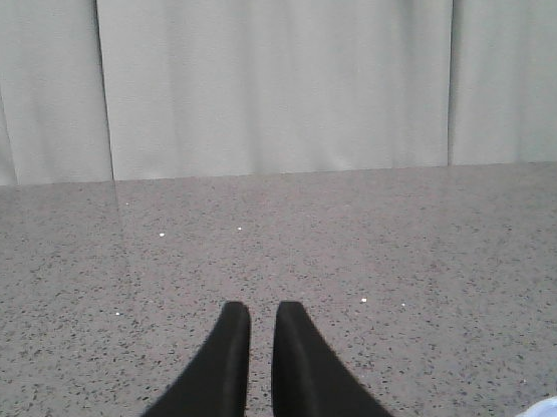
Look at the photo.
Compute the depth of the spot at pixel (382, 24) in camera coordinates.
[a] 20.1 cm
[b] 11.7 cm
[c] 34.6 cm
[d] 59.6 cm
d
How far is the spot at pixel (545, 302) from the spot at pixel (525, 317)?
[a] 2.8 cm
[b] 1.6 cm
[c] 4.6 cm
a
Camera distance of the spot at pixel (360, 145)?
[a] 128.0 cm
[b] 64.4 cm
b
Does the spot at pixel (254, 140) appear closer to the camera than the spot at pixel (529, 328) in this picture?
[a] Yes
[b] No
b
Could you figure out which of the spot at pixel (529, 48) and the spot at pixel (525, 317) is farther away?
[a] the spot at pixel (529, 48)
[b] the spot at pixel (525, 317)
a
